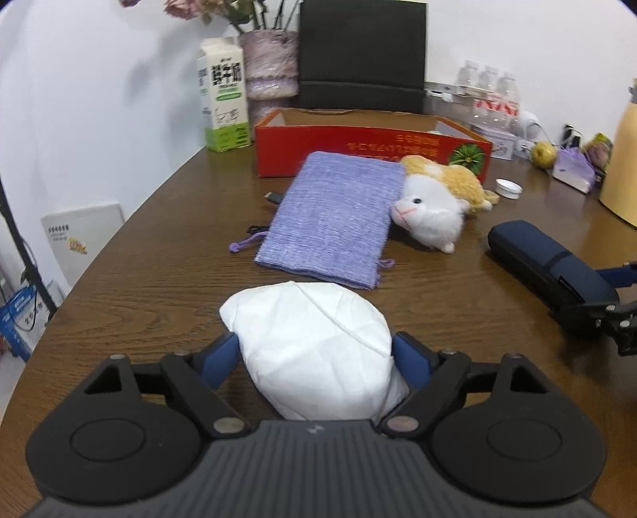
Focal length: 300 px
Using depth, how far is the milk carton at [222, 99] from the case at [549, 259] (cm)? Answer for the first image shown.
approximately 54.6 cm
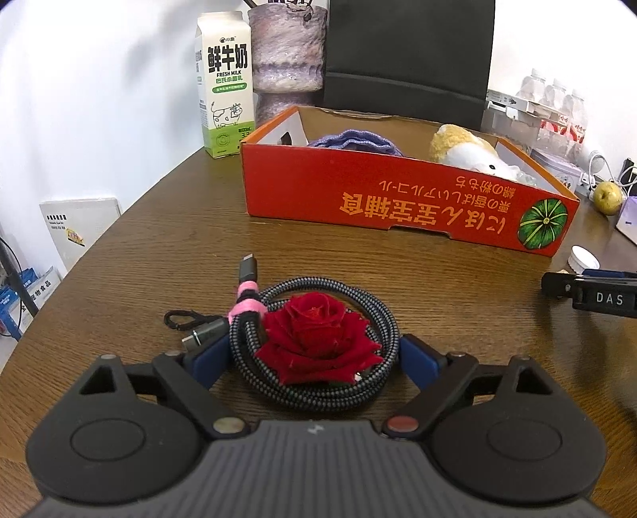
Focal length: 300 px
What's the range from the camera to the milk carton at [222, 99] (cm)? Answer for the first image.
approximately 46.5 cm
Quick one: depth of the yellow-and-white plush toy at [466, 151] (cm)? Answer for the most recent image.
approximately 24.6 cm
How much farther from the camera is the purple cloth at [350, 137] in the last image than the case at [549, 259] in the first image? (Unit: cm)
8.5 cm
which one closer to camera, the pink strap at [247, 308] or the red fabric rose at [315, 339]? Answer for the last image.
the red fabric rose
